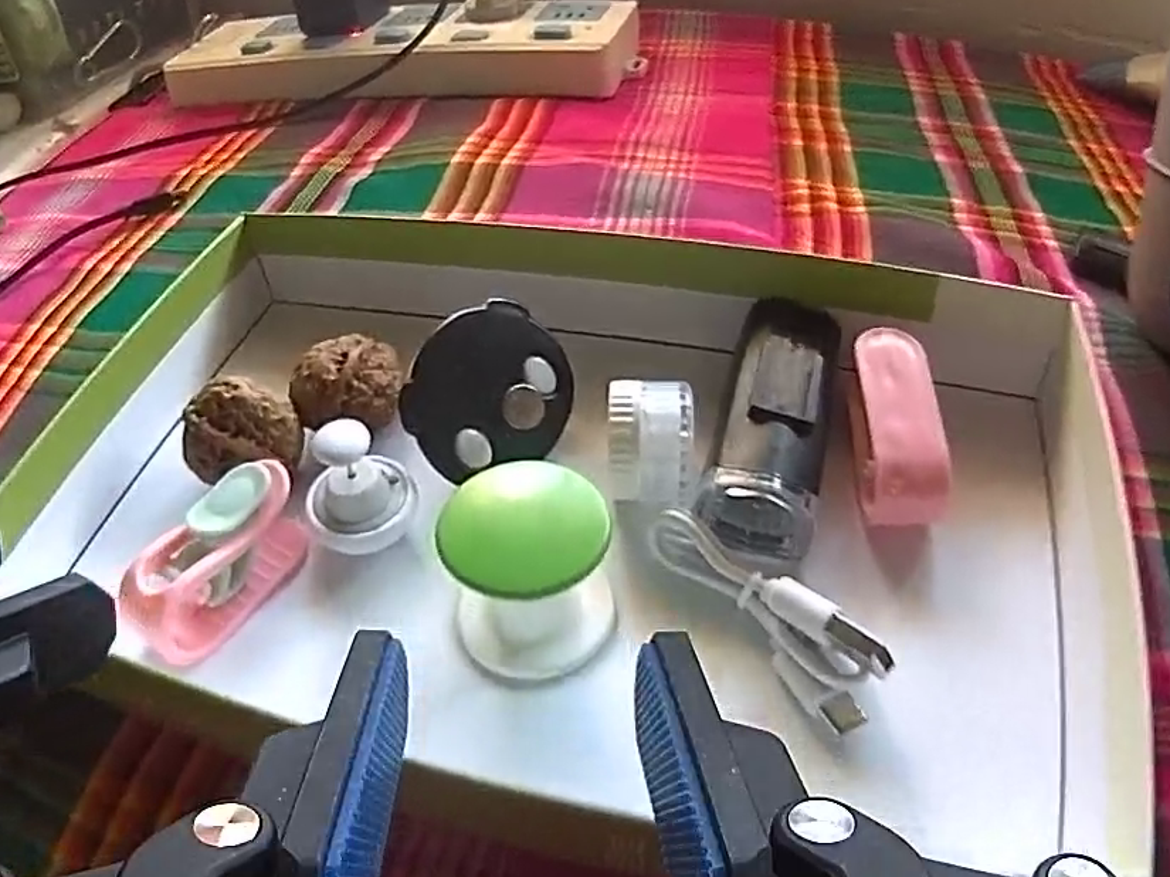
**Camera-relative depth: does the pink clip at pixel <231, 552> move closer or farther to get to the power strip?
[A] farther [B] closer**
A

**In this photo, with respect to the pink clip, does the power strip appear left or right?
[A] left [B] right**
B

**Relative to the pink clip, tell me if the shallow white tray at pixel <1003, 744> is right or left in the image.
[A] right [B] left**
A

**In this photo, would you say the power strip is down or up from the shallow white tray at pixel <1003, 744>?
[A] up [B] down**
A

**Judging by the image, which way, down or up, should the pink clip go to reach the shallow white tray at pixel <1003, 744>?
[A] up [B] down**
B

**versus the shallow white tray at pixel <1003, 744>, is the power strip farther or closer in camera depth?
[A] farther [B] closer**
A

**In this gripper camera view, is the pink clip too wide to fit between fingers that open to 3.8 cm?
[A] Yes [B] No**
B

